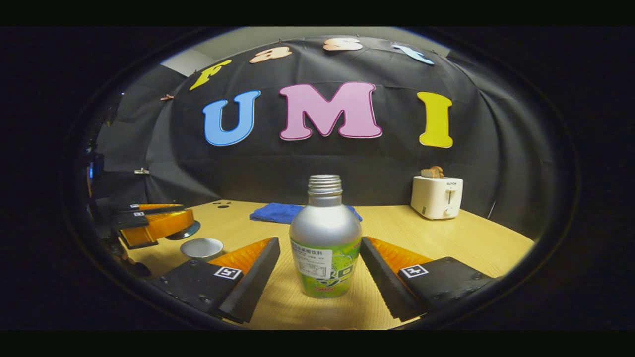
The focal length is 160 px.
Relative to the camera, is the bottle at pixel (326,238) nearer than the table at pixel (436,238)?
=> yes
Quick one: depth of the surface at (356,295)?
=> 0.154 metres
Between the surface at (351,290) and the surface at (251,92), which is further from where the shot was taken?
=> the surface at (251,92)
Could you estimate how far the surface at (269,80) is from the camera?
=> 0.498 metres
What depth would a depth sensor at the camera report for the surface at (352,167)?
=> 0.576 metres
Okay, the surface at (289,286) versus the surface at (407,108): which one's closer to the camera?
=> the surface at (289,286)
